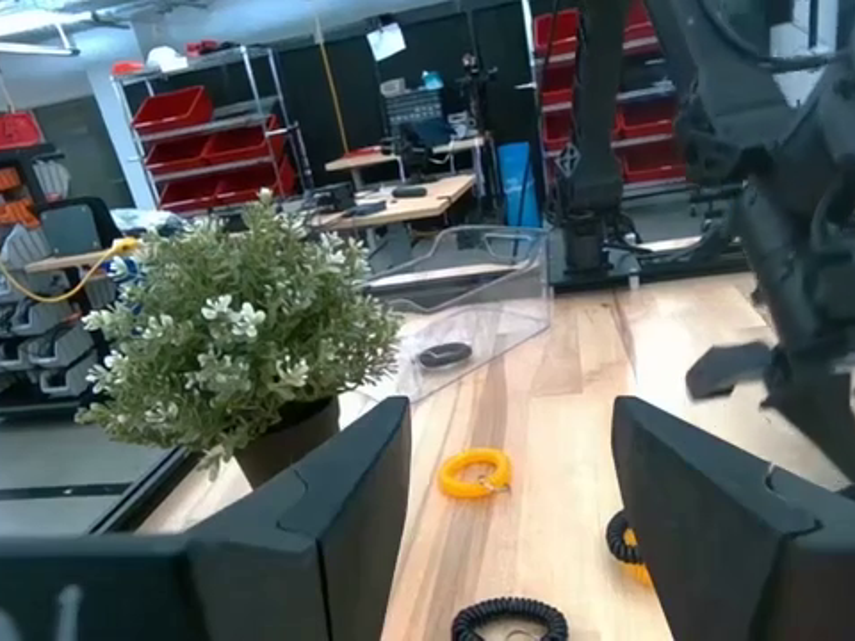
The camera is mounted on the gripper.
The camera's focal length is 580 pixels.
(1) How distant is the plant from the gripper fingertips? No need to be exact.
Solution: I estimate 10 inches.
